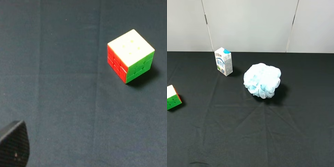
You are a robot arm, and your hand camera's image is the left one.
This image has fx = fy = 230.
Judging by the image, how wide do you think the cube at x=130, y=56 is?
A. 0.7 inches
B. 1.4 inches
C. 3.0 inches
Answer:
C
